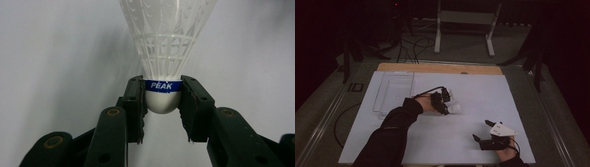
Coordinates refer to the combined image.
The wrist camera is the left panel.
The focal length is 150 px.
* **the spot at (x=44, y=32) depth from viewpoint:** 14.9 centimeters.
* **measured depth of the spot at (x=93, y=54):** 15.1 centimeters.
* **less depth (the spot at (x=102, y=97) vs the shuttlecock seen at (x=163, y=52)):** The shuttlecock seen at (x=163, y=52).
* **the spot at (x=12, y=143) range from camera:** 13.8 centimeters.
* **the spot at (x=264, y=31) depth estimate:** 16.8 centimeters.
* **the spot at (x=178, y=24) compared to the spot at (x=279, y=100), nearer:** The spot at (x=178, y=24).
